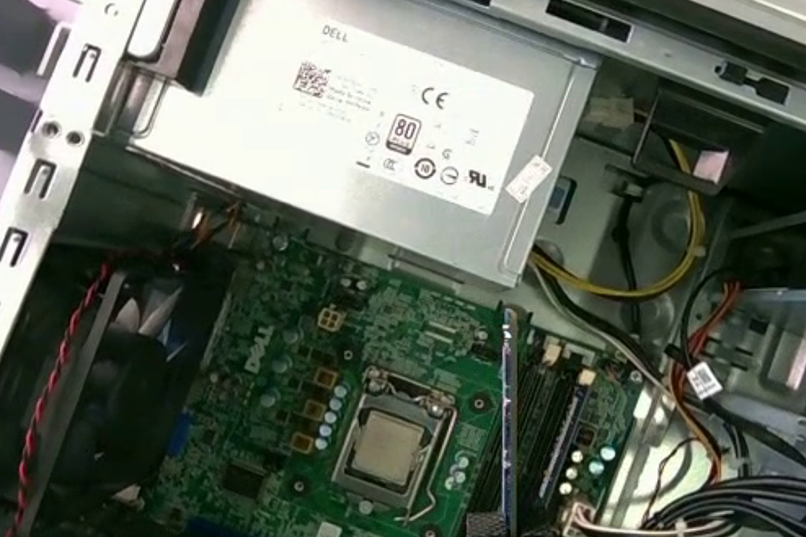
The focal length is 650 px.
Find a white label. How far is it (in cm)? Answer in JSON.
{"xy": [421, 121], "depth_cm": 20.9}
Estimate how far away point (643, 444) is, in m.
0.350
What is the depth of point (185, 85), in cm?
20.5
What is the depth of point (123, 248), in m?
0.238
